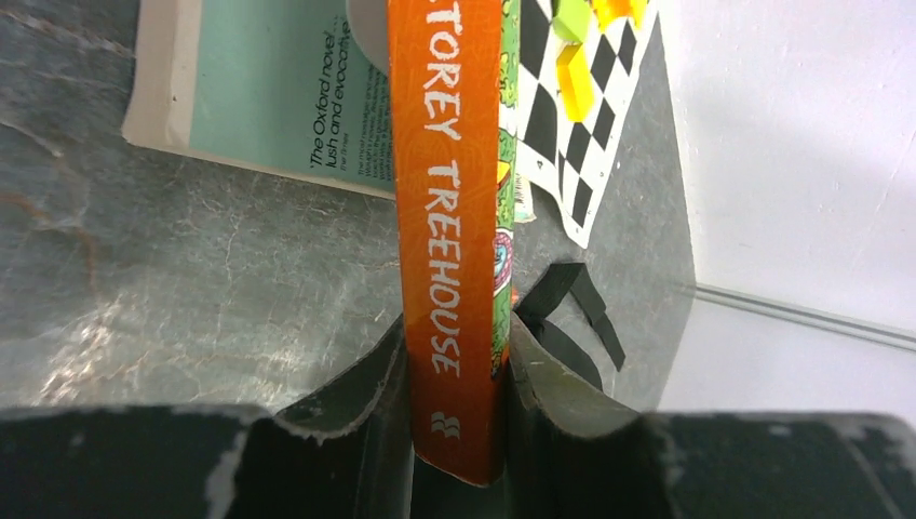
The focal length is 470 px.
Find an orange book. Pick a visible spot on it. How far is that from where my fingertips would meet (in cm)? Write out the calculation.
Where the fingertips would meet: pixel (459, 319), depth ≈ 14.9 cm
Orange book: pixel (453, 72), depth ≈ 8.4 cm
Forward = object depth - fingertip depth = 8.4 - 14.9 = -6.5 cm
Right of the fingertips ≈ 0.0 cm
Down from the fingertips ≈ -5.3 cm
Total distance = √(forward² + right² + down²) = √((-6.5)² + 0.0² + (-5.3)²) = 8.4 cm
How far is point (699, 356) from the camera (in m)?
0.972
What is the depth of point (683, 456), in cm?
3.1
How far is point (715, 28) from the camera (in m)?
0.494
